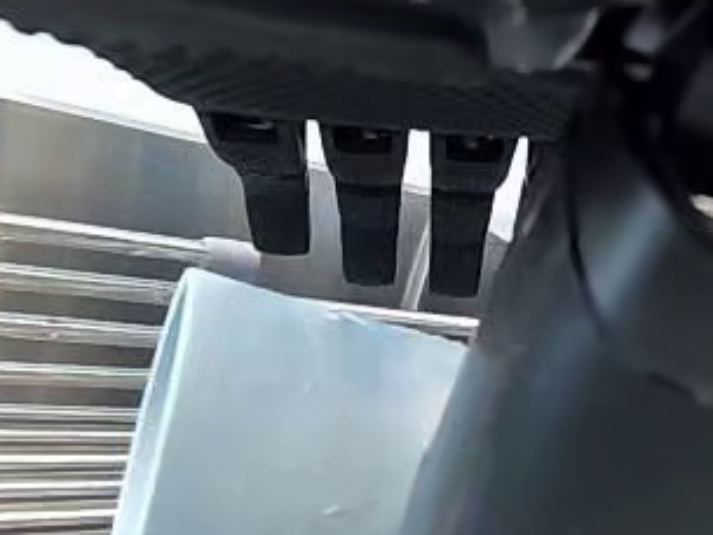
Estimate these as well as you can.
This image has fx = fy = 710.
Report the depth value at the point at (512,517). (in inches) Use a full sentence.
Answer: The camera sees the point at (512,517) at a depth of 2.5 in.
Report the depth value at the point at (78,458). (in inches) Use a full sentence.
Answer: The camera sees the point at (78,458) at a depth of 9.6 in.
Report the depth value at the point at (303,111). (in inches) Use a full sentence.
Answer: The camera sees the point at (303,111) at a depth of 3.3 in.
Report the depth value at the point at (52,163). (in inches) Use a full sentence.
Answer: The camera sees the point at (52,163) at a depth of 14.7 in.
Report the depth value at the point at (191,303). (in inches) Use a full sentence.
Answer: The camera sees the point at (191,303) at a depth of 5.1 in.
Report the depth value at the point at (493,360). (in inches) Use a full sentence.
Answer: The camera sees the point at (493,360) at a depth of 2.6 in.
